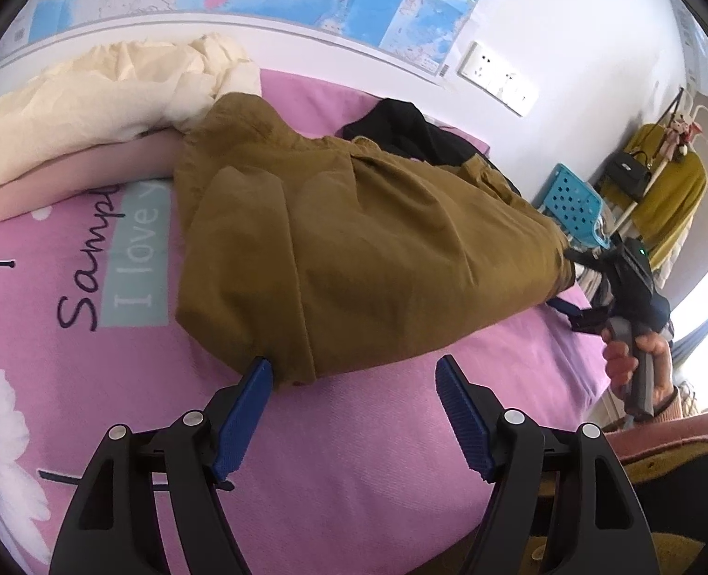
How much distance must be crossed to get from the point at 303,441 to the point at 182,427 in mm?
94

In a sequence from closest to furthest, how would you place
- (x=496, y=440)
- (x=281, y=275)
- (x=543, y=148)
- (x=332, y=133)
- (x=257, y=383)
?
(x=496, y=440), (x=257, y=383), (x=281, y=275), (x=332, y=133), (x=543, y=148)

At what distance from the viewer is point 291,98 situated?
38.2 centimetres

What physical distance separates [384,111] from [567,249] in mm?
365

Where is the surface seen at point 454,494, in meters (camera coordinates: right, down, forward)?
(0.067, 0.140, 0.148)

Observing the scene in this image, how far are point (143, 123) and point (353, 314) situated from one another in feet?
0.762

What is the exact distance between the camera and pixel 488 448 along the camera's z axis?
0.063 meters

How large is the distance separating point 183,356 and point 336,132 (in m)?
0.440

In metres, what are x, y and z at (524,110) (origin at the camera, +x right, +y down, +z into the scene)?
(0.413, -0.431, 0.507)

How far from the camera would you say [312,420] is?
0.502 feet

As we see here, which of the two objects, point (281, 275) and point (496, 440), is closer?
point (496, 440)

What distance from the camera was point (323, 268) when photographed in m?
0.133

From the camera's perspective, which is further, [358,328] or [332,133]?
[332,133]

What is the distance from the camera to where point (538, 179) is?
2.410ft

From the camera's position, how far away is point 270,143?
0.741 feet

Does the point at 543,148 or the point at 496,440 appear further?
the point at 543,148

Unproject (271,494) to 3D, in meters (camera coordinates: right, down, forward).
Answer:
(-0.043, 0.108, 0.117)

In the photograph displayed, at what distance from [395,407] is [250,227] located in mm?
141

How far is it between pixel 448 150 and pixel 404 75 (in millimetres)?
169

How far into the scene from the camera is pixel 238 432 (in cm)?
7.6

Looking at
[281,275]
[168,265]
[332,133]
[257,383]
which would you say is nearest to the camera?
[257,383]

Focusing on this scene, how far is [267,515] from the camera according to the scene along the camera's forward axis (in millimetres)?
108

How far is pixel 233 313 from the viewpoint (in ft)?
0.387
